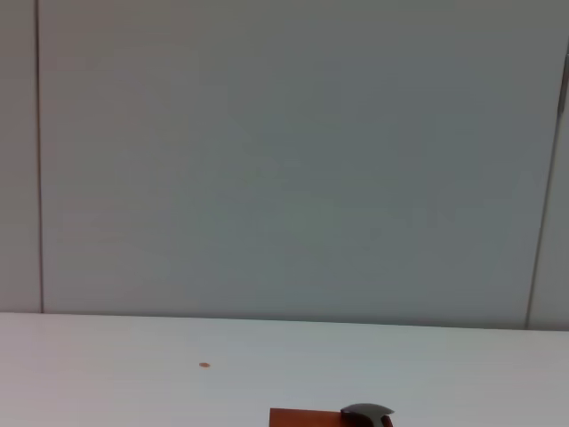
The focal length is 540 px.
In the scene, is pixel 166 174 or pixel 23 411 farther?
pixel 166 174

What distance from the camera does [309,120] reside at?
1.365ft

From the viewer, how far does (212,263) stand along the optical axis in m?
0.436

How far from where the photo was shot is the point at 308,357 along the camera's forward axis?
37.8 centimetres

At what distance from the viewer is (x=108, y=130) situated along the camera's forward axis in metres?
0.409

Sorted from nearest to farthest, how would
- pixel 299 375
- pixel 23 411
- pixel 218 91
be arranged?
pixel 23 411
pixel 299 375
pixel 218 91

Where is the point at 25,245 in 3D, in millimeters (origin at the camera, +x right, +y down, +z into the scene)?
(-196, 23, 423)

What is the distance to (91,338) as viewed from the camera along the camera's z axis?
0.392 m

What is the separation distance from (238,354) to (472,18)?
0.299 meters

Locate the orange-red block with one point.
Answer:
[302, 416]

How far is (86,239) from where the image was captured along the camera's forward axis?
42.6 cm

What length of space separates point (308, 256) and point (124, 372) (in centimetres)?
16.9

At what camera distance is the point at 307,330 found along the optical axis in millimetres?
428

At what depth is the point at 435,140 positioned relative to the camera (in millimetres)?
425

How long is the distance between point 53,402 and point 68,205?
0.544ft

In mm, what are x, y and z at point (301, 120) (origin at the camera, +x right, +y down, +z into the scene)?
(18, -73, 416)

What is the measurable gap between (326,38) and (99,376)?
0.281 meters
